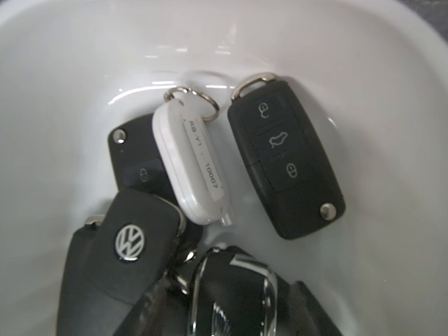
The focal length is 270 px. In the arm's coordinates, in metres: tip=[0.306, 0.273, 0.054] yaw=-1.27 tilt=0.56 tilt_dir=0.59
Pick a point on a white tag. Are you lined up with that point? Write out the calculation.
White tag: at (188, 162)
Going straight down, the gripper lands at: (230, 283)
Offset right in the picture ≈ -0.019 m
Offset up in the picture ≈ 0.041 m
Picture right, in the arm's axes = (cos(yaw), sin(yaw)) = (cos(-1.27), sin(-1.27)) = (0.296, -0.955)
Picture up, in the arm's axes = (-sin(yaw), cos(yaw)) = (0.955, 0.296)
Move = offset right × picture right + offset up × picture up = -0.019 × (0.296, -0.955) + 0.041 × (0.955, 0.296) = (0.034, 0.030) m
Target = tip + move = (0.306, 0.273) + (0.034, 0.030) = (0.340, 0.303) m
Distance to move = √(0.034² + 0.030²) = 0.045 m
Lined up (within 0.02 m)? 0.045 ≥ 0.02, so no
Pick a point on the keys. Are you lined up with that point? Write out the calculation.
Keys: at (287, 159)
Going straight down, the gripper lands at: (230, 283)
Offset right in the picture ≈ 0.022 m
Offset up in the picture ≈ 0.043 m
Picture right, in the arm's axes = (cos(yaw), sin(yaw)) = (cos(-1.27), sin(-1.27)) = (0.296, -0.955)
Picture up, in the arm's axes = (-sin(yaw), cos(yaw)) = (0.955, 0.296)
Move = offset right × picture right + offset up × picture up = 0.022 × (0.296, -0.955) + 0.043 × (0.955, 0.296) = (0.048, -0.008) m
Target = tip + move = (0.306, 0.273) + (0.048, -0.008) = (0.354, 0.265) m
Distance to move = √(0.048² + (-0.008)²) = 0.049 m
Lined up (within 0.02 m)? 0.049 ≥ 0.02, so no
